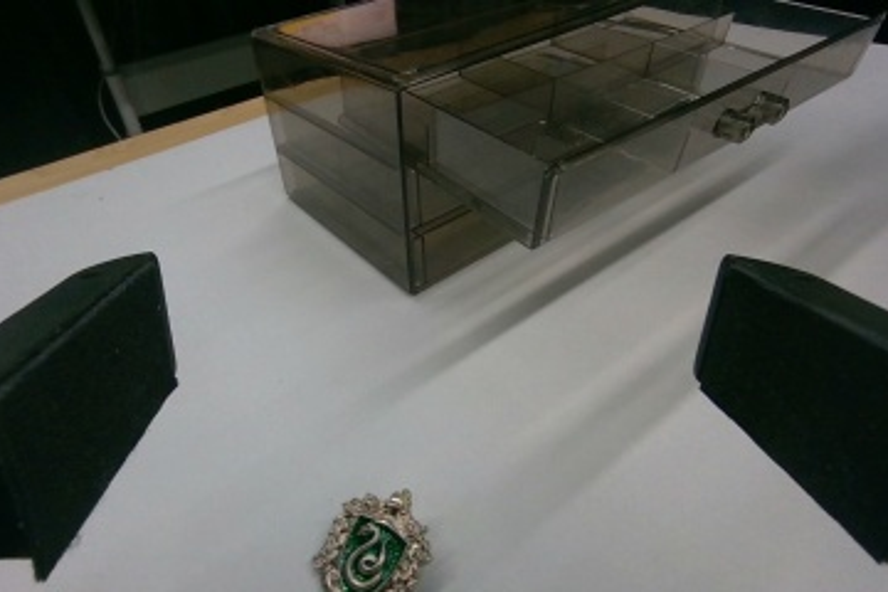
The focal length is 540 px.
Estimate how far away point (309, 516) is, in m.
0.188
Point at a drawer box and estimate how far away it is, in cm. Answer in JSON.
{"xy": [423, 161], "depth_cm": 22.8}
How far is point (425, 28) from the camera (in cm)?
31.2
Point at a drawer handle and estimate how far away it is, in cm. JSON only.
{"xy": [765, 109], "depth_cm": 21.5}
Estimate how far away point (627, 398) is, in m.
0.215
